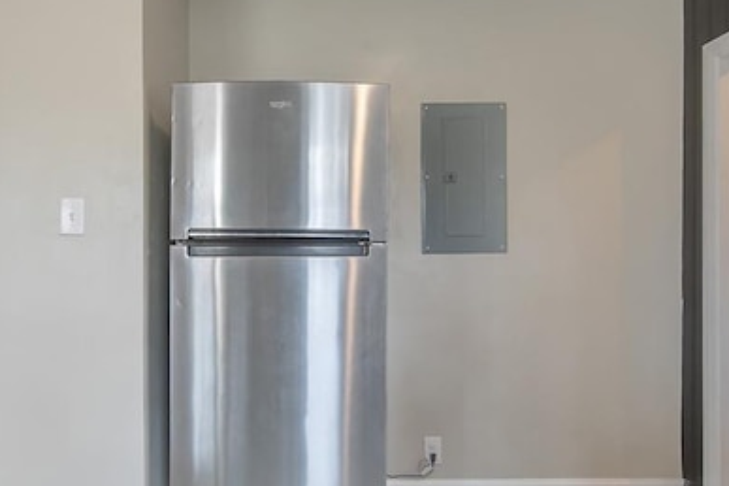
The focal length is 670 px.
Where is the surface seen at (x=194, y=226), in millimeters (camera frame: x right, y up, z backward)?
(-510, 47, -1973)

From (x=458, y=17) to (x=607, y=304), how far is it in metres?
1.36

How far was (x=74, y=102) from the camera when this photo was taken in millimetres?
2008

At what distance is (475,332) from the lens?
2.85m

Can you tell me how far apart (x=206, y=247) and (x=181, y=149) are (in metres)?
0.30

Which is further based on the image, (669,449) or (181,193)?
(669,449)

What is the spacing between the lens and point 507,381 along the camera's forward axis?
2.86 meters

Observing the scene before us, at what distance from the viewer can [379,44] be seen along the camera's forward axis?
288 cm

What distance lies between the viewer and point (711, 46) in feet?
9.02

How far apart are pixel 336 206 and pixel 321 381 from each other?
0.52m

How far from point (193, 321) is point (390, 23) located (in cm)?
160

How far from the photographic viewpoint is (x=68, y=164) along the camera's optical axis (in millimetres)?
2002

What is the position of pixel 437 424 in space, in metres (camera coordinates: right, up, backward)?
(0.31, -0.77, -2.82)

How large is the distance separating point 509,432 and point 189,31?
7.10ft

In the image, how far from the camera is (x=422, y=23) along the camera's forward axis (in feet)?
9.52

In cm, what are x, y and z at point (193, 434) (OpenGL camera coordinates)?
(-52, -58, -195)

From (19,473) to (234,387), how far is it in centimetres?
73

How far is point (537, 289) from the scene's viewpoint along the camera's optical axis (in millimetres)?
2882

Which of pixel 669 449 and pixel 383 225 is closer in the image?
pixel 383 225

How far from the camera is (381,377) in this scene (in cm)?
199
